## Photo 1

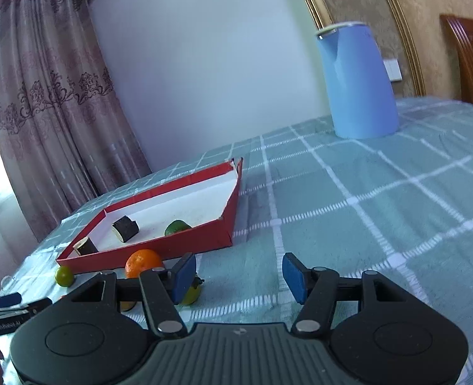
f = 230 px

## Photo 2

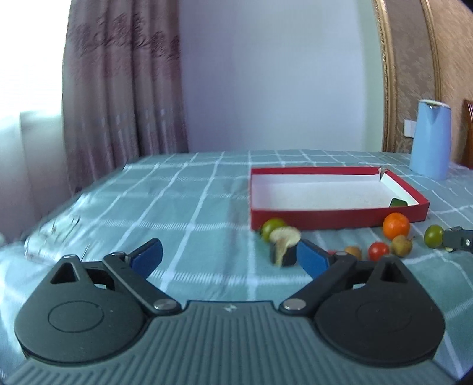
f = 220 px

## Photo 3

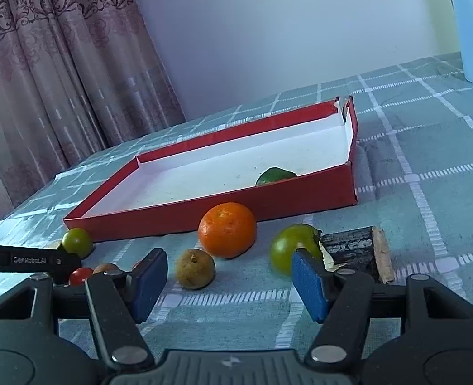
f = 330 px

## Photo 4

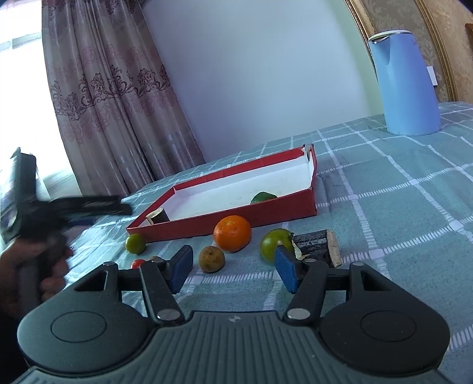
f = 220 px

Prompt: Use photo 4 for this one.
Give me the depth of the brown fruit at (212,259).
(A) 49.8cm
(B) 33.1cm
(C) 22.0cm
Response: C

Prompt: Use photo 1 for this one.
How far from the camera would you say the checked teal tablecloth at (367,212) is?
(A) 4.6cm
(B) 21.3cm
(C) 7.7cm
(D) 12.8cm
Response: B

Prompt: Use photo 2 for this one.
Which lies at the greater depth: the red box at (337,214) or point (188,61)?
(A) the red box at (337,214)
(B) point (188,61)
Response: B

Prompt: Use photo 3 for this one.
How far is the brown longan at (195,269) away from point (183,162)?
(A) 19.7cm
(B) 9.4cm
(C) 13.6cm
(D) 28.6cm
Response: D

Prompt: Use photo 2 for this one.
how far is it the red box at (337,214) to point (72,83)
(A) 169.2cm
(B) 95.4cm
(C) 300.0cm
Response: B

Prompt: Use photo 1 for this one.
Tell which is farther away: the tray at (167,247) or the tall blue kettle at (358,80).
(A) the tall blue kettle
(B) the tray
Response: A

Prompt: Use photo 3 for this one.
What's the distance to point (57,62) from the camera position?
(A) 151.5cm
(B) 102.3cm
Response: B

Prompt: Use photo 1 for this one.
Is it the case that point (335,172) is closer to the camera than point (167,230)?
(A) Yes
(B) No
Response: B

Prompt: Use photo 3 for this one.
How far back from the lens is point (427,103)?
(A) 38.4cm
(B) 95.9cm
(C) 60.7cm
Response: A

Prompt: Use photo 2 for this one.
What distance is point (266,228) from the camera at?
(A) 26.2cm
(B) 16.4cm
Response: A

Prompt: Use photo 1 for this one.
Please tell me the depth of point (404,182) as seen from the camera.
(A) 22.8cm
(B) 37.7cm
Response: A

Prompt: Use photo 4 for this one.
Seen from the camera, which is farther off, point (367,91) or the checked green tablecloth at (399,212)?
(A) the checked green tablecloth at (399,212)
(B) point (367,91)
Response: B

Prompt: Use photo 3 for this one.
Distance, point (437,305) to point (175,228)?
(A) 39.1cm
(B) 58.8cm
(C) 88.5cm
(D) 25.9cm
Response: D

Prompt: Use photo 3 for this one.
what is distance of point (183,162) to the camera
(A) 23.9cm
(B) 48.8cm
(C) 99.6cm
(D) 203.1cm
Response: B

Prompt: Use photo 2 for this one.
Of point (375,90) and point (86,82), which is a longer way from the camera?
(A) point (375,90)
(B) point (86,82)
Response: A

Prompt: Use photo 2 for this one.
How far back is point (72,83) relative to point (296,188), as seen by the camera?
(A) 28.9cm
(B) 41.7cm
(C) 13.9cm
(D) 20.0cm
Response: D

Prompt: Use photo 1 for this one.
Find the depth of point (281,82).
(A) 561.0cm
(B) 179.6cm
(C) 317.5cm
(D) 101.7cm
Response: D

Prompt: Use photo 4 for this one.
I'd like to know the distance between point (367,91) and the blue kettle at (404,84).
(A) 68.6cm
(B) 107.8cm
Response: A

